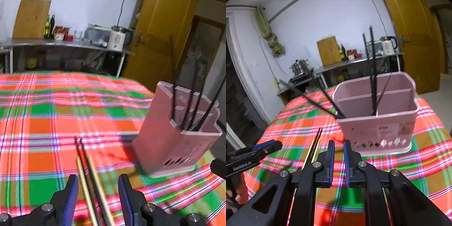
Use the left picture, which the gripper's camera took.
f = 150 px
Operator: which one closer to camera, the pink holder near (175, 138) or the shelf near (60, 44)?
Robot: the pink holder
Operator: The pink holder near (175, 138) from the shelf near (60, 44), distance? Say it as you would aloud.
Robot: one thousand one hundred sixty-eight millimetres
Operator: Is the point at (66, 93) located more distant from the camera compared to the point at (198, 155)? Yes or no?
Robot: yes
Operator: I want to know how far the worktop near (1, 123) is from the camera. Say it as you would aloud.
Robot: two hundred forty-three millimetres
